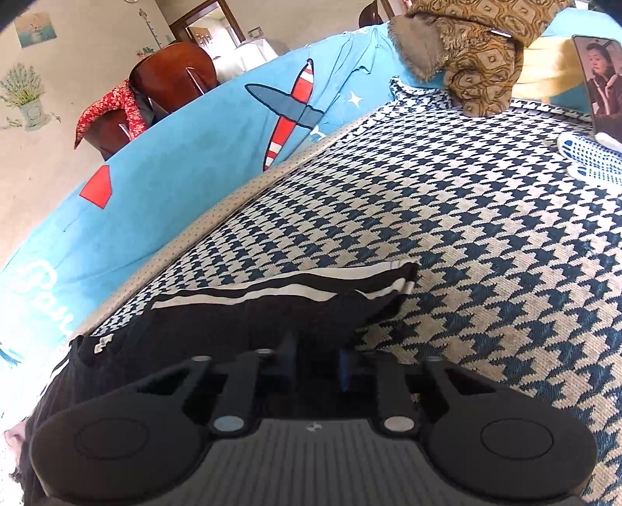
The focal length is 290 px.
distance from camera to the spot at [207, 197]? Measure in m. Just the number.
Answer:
0.373
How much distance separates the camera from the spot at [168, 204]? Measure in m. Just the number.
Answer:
0.355
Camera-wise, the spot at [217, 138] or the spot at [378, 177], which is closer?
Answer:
spot at [378, 177]
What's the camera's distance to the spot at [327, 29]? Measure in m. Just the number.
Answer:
2.450
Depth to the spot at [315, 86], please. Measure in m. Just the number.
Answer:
0.397
